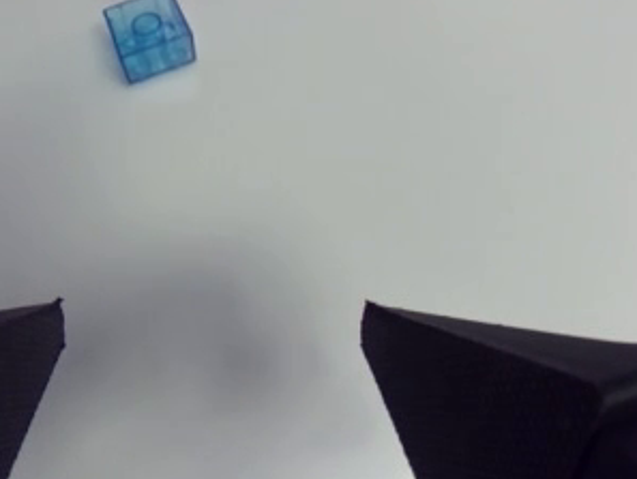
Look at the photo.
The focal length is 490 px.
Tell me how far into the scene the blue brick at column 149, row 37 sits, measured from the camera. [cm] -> 18.0 cm or so.
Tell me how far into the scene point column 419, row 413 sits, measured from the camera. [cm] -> 9.0 cm or so.
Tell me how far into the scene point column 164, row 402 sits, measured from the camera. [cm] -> 16.0 cm or so.
